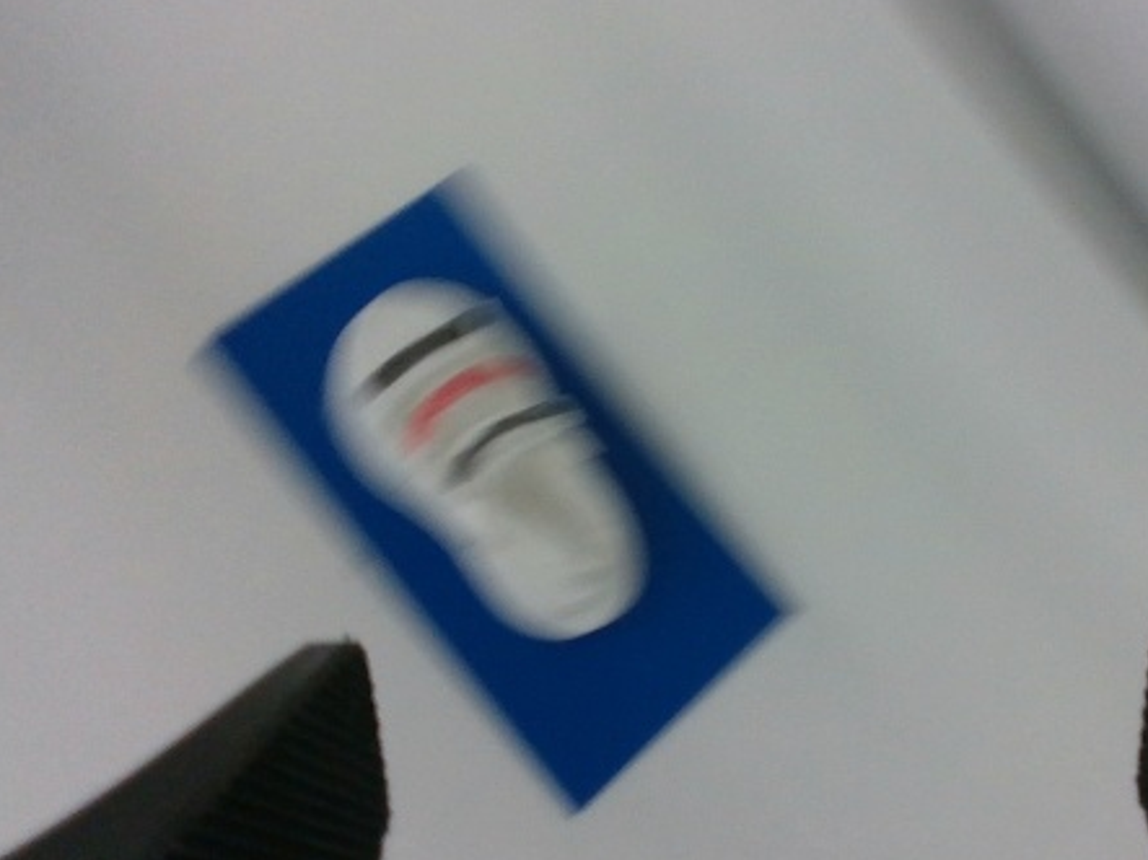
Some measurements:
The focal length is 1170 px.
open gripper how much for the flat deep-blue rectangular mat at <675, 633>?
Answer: Around 0.092 m
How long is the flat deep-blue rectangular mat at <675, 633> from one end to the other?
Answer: Around 0.186 m
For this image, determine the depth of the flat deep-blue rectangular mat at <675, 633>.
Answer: Around 0.385 m
